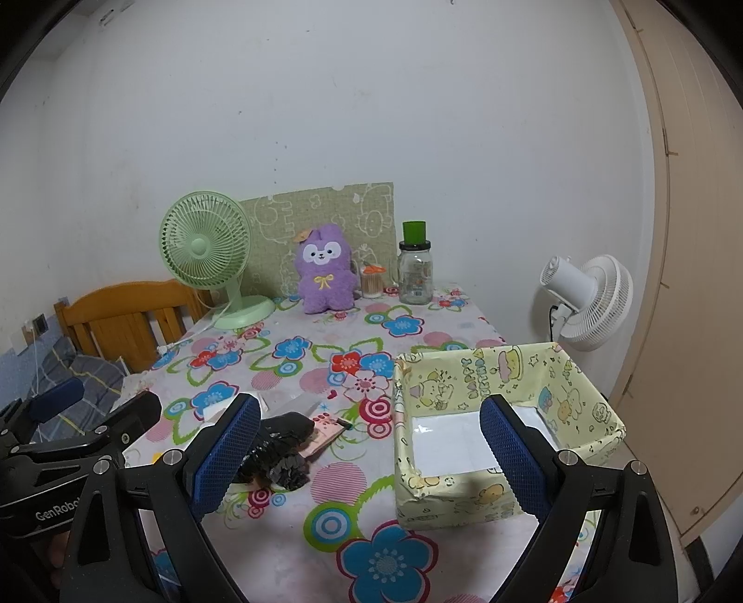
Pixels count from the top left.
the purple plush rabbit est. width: 0.13 meters
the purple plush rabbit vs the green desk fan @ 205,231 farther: the purple plush rabbit
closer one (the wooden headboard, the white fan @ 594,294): the white fan
